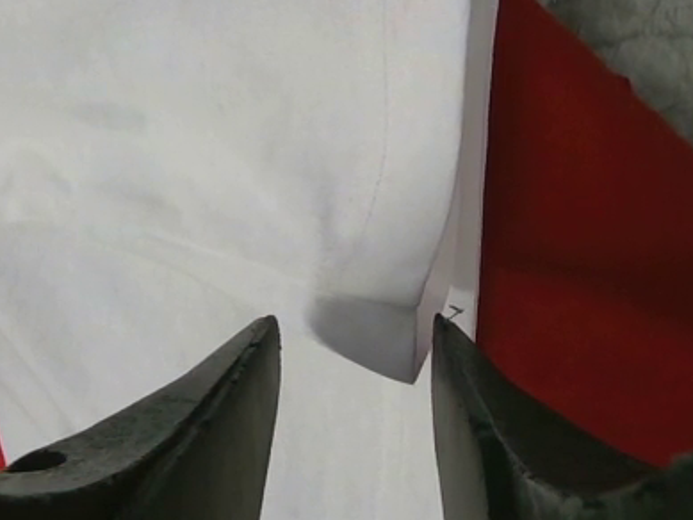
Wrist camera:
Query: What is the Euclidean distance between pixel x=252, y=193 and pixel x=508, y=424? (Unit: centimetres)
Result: 10.6 centimetres.
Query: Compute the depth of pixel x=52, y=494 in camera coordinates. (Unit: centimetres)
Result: 5.6 centimetres.
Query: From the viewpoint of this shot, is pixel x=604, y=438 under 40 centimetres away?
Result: Yep.
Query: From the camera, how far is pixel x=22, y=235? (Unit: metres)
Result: 0.244 metres.
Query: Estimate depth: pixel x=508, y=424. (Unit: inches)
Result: 3.5 inches.
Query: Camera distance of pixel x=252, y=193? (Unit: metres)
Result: 0.177 metres.
